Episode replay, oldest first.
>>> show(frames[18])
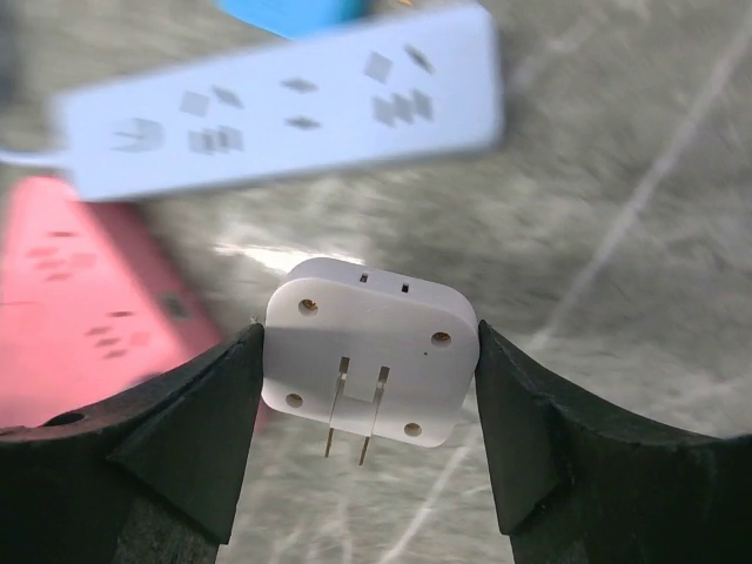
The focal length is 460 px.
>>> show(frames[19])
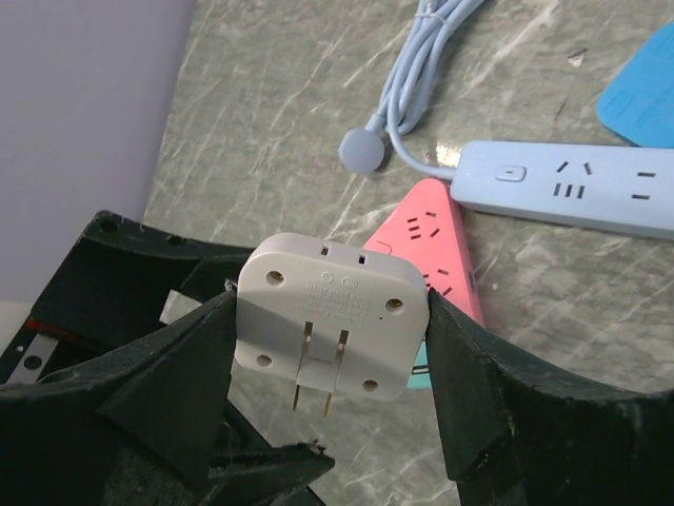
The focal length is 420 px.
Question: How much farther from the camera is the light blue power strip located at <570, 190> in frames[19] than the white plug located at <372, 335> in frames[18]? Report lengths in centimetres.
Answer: 10.5 cm

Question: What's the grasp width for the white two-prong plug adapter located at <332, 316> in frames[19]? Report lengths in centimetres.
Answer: 6.4 cm

